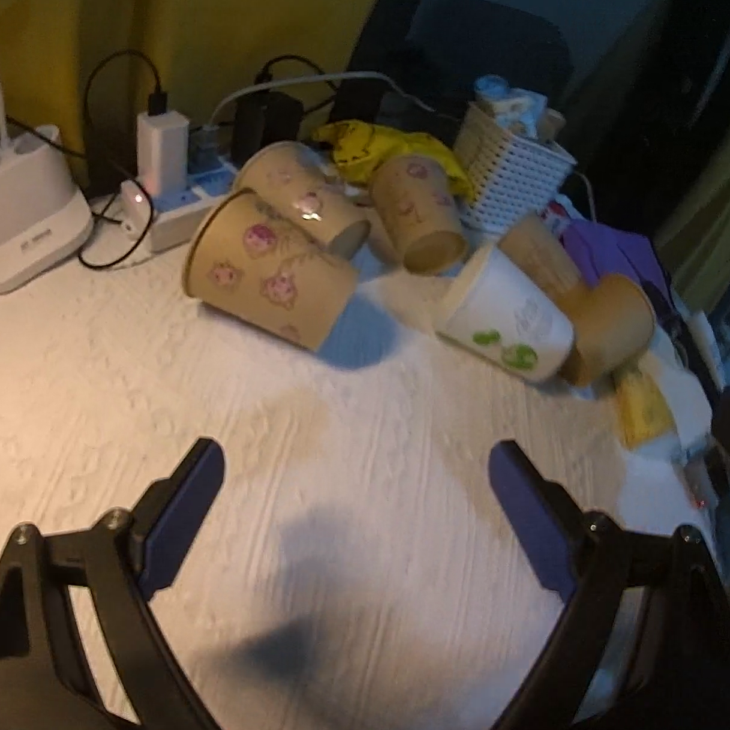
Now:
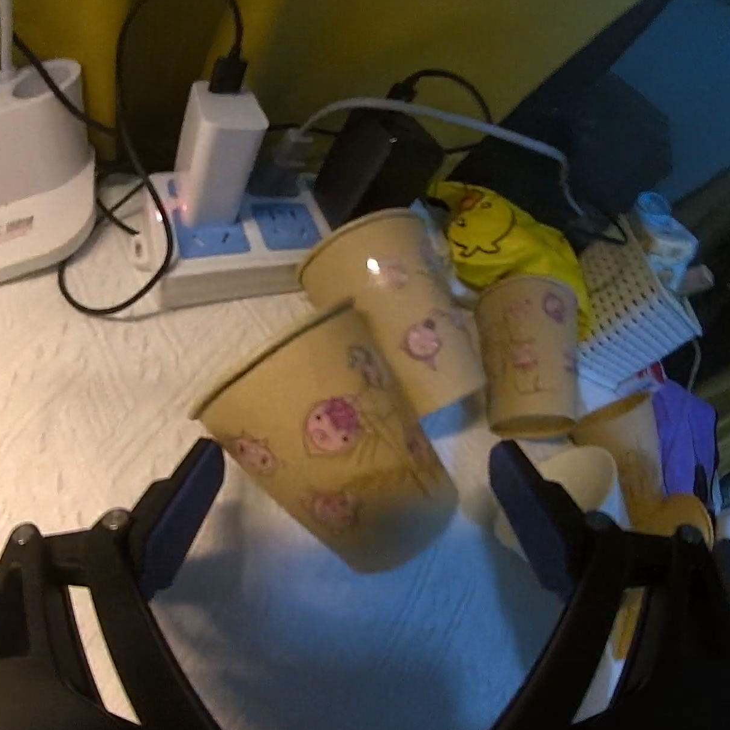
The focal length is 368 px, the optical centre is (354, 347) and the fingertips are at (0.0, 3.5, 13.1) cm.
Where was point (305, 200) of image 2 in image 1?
[227, 168]
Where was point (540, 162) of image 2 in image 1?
[372, 86]
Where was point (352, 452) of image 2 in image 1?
[275, 248]
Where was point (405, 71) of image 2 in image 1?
[261, 64]
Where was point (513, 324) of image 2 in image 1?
[392, 192]
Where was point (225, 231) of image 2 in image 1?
[182, 195]
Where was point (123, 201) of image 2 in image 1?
[107, 207]
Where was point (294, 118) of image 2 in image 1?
[204, 120]
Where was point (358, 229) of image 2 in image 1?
[255, 161]
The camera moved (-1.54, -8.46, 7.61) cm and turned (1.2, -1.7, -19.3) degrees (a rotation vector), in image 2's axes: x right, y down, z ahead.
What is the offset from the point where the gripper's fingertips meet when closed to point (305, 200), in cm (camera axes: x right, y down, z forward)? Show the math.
In image 1: (227, 168)
Lens distortion: too large to triangulate
Estimated depth ≈ 19.2 cm
Right of the camera ≈ -2.7 cm
Down from the camera ≈ -8.2 cm
From the fingertips = (right, down, depth) - fingertips = (-2.7, -8.2, 19.2) - (0.0, 3.5, 13.1) = (-2.7, -11.7, 6.1) cm
Between the fingers? no
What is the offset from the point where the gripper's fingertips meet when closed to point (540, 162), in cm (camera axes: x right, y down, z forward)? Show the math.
In image 1: (372, 86)
Lens distortion: too large to triangulate
Estimated depth ≈ 24.7 cm
Right of the camera ≈ 15.3 cm
Down from the camera ≈ -15.2 cm
From the fingertips = (right, down, depth) - fingertips = (15.3, -15.2, 24.7) - (0.0, 3.5, 13.1) = (15.3, -18.7, 11.6) cm
Between the fingers? no
